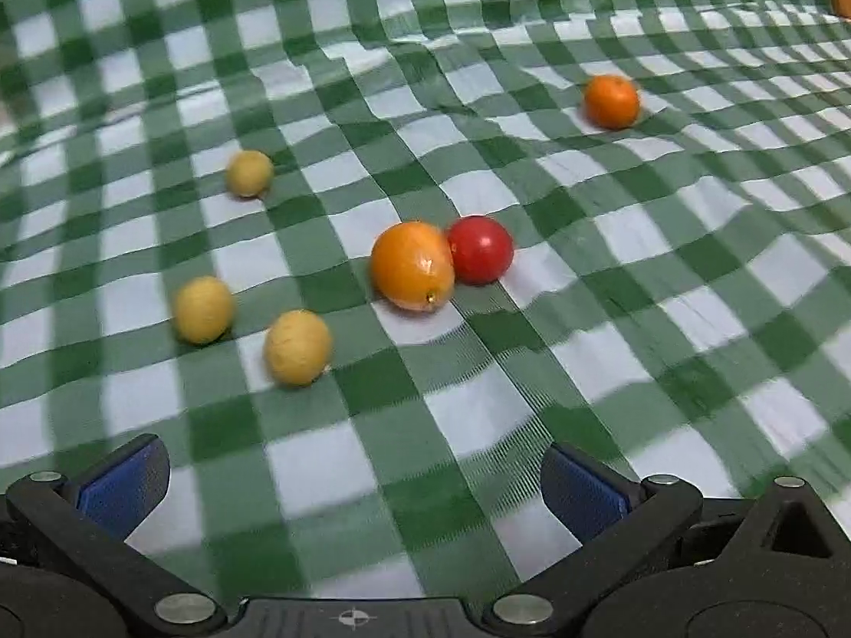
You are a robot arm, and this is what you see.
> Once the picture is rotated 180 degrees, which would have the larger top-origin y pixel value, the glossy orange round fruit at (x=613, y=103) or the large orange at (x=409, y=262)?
The glossy orange round fruit.
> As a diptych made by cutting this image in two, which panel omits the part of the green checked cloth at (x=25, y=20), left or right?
Right.
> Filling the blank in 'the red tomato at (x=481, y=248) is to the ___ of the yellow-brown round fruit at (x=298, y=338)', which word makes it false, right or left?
Left.
